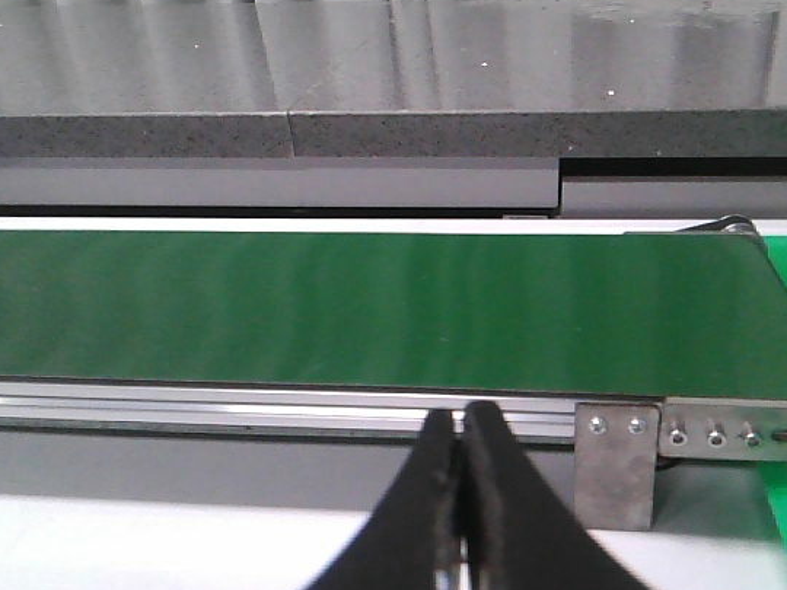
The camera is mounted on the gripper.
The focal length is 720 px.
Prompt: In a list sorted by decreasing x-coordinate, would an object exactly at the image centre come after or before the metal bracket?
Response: after

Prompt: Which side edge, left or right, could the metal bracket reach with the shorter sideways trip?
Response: right

